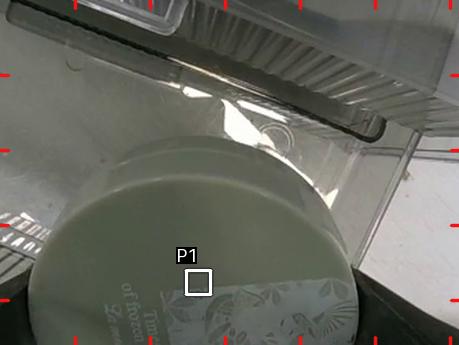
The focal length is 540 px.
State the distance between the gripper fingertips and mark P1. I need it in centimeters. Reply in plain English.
Roughly 3cm.

